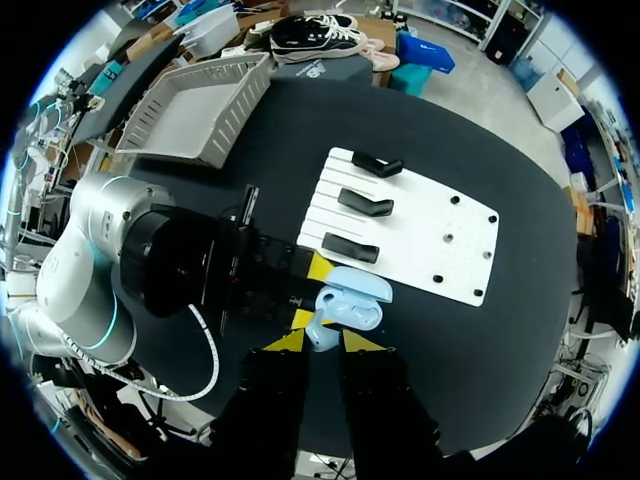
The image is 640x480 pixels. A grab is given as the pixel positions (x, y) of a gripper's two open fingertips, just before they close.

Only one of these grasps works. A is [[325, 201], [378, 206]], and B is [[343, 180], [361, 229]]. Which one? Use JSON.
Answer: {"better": "B", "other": "finger_hits_object"}

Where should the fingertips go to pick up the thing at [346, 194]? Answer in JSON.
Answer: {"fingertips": [[358, 221], [367, 193]]}

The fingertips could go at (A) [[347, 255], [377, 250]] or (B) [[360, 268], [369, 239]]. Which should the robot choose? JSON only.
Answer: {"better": "B", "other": "slips"}

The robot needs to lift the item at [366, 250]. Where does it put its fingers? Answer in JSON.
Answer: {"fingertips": [[350, 266], [356, 234]]}

